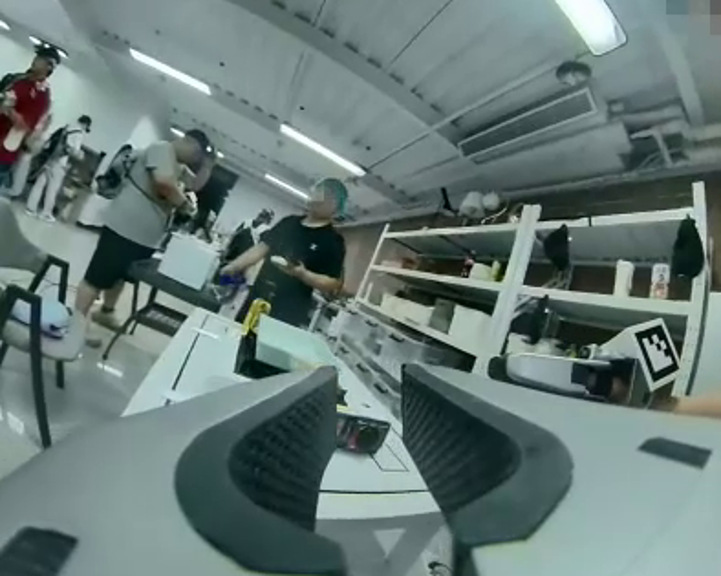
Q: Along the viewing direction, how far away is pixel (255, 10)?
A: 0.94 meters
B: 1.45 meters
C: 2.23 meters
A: B
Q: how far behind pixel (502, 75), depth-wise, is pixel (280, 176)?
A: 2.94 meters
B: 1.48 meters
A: A
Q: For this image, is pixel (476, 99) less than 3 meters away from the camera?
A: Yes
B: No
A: A
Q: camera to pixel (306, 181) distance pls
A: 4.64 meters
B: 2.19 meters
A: A
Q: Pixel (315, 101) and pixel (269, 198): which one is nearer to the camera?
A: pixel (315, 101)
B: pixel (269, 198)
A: A
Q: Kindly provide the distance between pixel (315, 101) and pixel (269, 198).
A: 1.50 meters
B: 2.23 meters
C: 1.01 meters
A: B
